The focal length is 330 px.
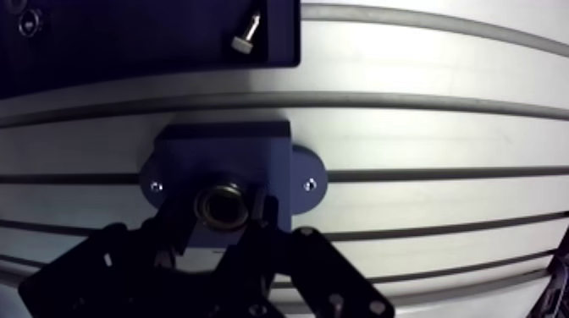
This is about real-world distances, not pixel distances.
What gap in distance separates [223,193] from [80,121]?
4.42 inches

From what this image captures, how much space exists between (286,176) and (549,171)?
22.9cm

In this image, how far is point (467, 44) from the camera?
162 mm

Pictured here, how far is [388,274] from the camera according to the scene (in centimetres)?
24.7

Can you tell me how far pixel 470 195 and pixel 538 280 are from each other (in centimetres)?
17.5

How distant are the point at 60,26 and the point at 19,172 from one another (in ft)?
0.431

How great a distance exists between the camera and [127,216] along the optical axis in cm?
22.0

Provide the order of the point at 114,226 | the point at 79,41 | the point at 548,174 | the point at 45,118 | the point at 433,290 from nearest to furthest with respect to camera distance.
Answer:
the point at 114,226, the point at 79,41, the point at 45,118, the point at 548,174, the point at 433,290

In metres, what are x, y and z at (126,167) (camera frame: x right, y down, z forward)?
(-0.103, -0.001, 0.200)

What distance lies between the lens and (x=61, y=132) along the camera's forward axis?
18.7 centimetres

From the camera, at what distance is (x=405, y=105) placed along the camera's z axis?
18.7 centimetres

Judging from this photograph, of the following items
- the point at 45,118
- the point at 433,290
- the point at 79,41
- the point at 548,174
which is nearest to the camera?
the point at 79,41

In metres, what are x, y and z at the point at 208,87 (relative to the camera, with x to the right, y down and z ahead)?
(-0.041, -0.045, 0.177)

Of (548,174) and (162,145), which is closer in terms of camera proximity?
(162,145)

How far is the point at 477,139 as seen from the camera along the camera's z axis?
191 millimetres

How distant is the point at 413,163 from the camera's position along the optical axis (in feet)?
0.654

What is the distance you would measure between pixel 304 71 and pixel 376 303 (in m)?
0.127

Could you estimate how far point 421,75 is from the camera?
0.173m

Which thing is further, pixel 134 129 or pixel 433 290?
pixel 433 290

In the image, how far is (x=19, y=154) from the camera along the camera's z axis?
195mm

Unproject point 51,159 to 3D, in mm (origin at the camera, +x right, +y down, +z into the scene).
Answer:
(-171, -6, 197)

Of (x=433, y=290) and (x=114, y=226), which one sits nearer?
(x=114, y=226)

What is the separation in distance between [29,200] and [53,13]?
0.159 metres
